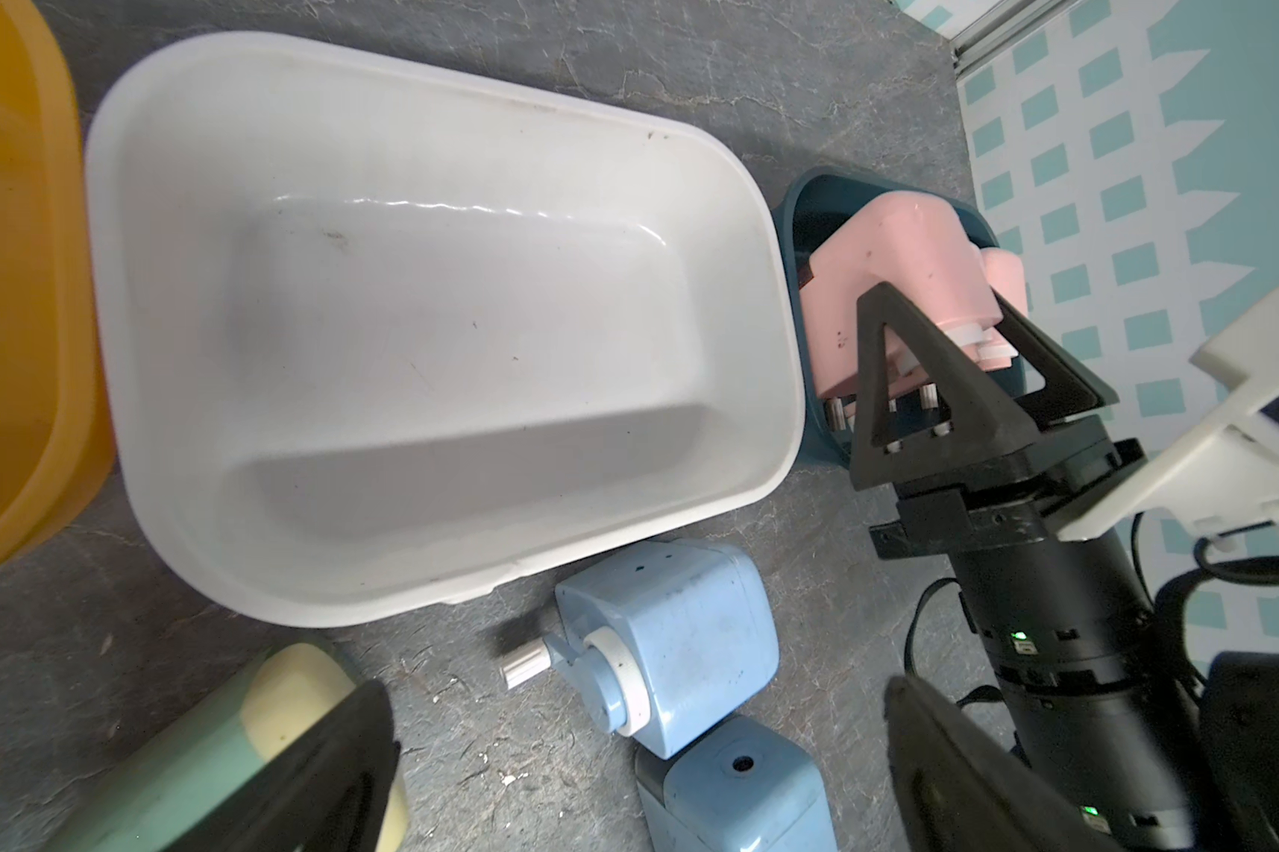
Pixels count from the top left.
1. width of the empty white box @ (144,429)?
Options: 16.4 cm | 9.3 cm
16.4 cm
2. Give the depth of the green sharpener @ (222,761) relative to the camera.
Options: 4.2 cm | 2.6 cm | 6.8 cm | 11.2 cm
11.2 cm
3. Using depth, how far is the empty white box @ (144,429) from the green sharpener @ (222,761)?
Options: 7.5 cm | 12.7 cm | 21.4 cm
7.5 cm
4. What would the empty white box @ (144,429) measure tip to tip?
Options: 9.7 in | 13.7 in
9.7 in
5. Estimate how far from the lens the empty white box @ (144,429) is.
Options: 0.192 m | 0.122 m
0.122 m
